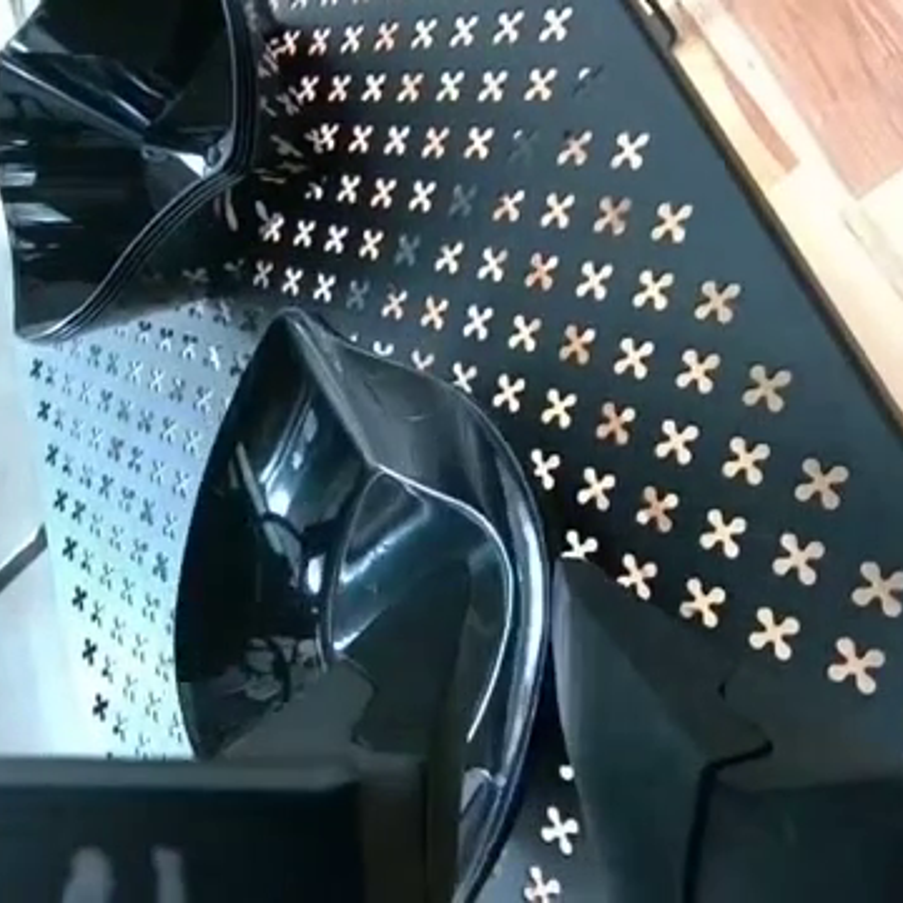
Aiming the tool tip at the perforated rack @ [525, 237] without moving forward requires 0 centimeters to the right and 4 centimeters up.
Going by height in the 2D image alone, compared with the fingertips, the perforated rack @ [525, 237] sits higher.
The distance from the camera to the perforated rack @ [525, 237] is 15 centimeters.
